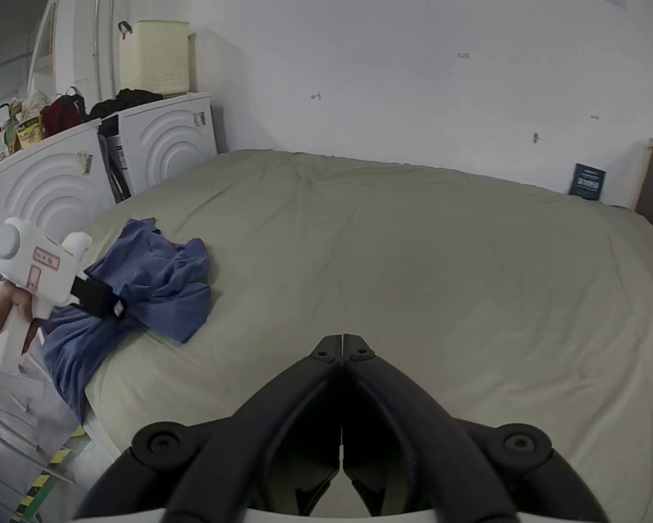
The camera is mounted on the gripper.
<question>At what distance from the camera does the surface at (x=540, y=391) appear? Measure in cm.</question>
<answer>22.4cm.</answer>
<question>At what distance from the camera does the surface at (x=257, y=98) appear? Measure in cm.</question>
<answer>115.7cm.</answer>
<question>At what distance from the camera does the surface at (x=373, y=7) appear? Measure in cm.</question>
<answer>69.3cm.</answer>
